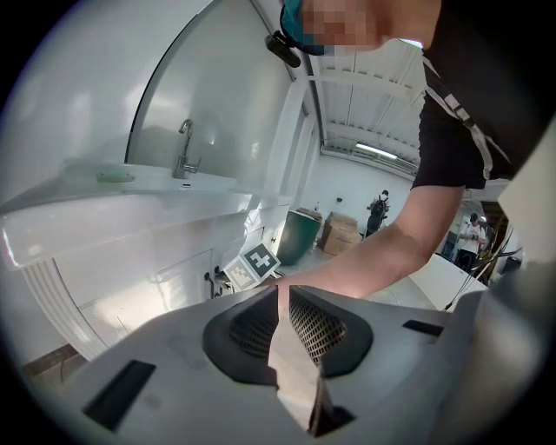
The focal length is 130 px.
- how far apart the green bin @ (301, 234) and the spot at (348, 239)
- 118.5 cm.
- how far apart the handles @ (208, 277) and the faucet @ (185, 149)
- 54.7 cm.
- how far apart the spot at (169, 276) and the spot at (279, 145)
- 177.5 cm.
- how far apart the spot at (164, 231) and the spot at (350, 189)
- 461.4 cm.
